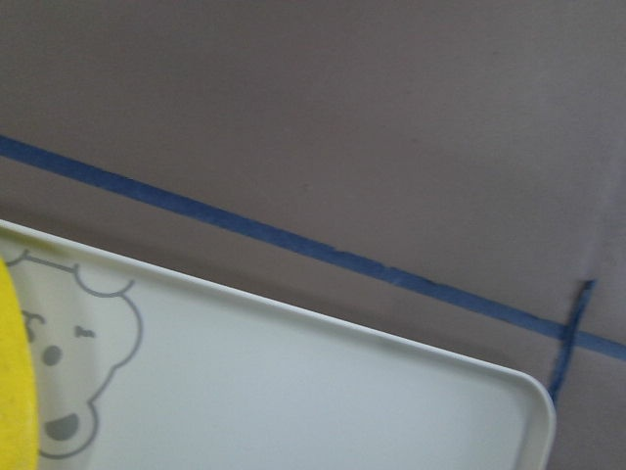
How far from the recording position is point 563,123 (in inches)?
11.71

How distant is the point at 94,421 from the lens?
0.24m

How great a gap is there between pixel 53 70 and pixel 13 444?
0.612 ft

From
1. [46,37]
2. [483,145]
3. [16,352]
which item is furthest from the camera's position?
[483,145]

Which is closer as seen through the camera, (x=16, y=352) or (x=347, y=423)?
(x=16, y=352)

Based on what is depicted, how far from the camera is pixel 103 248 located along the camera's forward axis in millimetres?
243

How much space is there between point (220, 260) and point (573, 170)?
23.4 centimetres

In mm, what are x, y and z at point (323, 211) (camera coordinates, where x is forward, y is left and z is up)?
(267, -6, 16)

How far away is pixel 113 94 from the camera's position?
0.25 metres

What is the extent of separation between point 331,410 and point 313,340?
42mm

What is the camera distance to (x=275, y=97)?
0.26 metres

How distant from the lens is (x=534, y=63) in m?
0.29

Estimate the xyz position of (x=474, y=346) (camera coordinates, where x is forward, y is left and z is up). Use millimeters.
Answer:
(281, -100, -67)

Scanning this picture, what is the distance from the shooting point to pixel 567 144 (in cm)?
29.7

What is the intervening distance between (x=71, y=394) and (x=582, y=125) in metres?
0.35

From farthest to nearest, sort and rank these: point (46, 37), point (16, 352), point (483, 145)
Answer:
point (483, 145), point (46, 37), point (16, 352)

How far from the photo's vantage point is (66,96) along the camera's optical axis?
0.24m

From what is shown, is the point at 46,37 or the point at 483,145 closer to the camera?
the point at 46,37

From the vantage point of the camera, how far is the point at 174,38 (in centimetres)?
25.4

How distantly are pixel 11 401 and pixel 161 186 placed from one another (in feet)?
0.41

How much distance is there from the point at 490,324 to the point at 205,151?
0.20m

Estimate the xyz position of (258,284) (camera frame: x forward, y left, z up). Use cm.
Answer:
(25.8, 3.1, -2.7)

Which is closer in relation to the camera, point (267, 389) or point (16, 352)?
point (16, 352)
